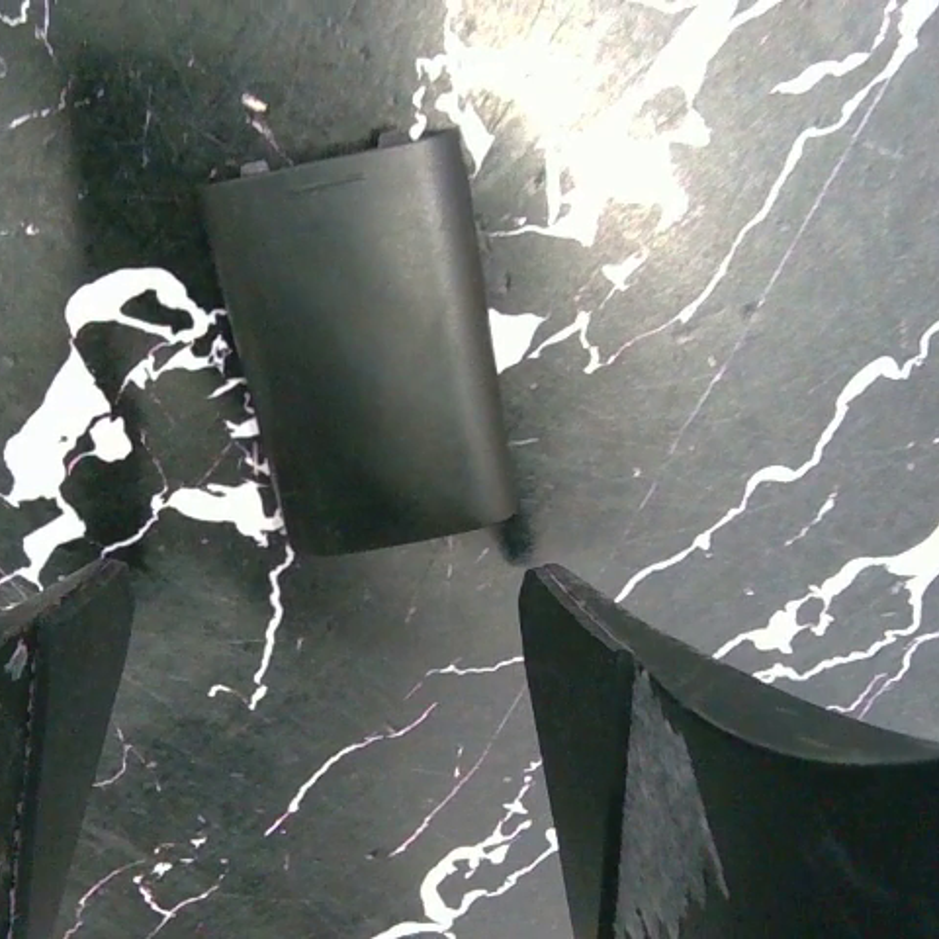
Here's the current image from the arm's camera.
> Estimate the tiny dark battery's real width, not how big it looks in the image.
roughly 38 millimetres
> What distance separates the tiny dark battery from the camera?
roughly 125 millimetres
> Along its longest axis, how long is the tiny dark battery?
roughly 61 millimetres
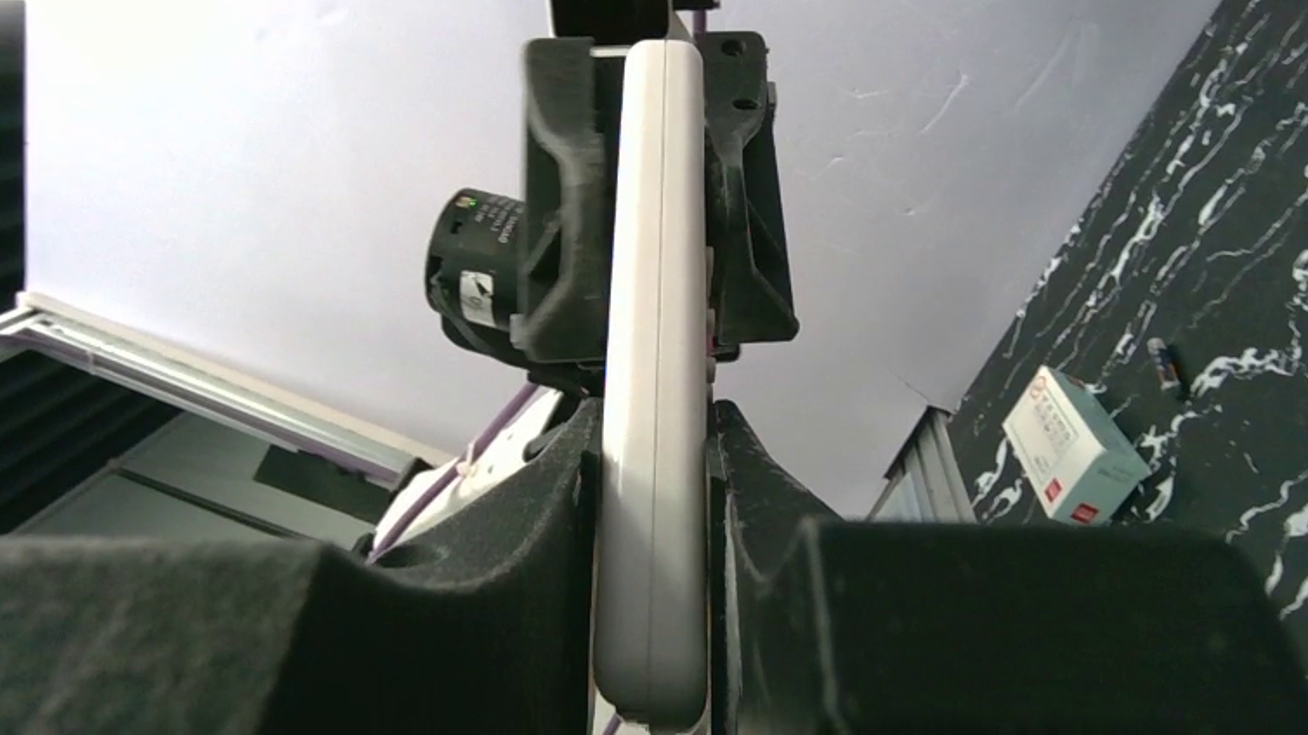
> Estimate the white box's real width, not how big it looks in the image.
roughly 64 millimetres
> What distance separates the white box from the camera?
roughly 451 millimetres
